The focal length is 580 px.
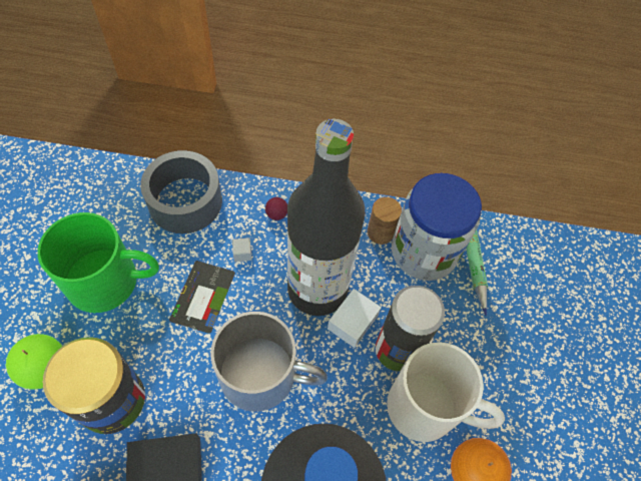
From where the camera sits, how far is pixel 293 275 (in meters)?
0.644

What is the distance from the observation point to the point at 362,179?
1872 mm

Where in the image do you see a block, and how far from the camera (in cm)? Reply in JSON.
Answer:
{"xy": [354, 318], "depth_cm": 68.3}

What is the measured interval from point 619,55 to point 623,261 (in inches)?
69.52

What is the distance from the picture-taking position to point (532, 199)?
1868 millimetres

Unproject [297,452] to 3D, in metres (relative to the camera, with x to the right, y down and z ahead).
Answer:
(-0.015, 0.139, 0.383)

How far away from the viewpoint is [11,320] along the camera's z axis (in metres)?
0.690

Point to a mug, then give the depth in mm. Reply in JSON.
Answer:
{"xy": [439, 394], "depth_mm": 669}

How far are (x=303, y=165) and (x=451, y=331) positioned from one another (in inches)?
49.08

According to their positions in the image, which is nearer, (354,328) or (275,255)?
(354,328)

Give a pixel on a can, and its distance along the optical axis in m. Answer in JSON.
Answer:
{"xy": [94, 386], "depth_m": 0.549}

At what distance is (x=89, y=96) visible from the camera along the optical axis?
1.981 meters

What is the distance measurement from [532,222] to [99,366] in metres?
0.569

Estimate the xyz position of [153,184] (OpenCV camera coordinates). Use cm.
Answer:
(-21.6, -7.2, 75.6)

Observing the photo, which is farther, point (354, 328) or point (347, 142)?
point (354, 328)

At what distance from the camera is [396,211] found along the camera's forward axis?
719mm

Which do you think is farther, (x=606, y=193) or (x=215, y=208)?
(x=606, y=193)

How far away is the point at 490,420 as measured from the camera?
612mm

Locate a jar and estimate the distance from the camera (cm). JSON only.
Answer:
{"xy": [436, 225], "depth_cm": 63.9}

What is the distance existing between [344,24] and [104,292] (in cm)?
181.1

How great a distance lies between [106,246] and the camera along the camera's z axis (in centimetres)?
72.6
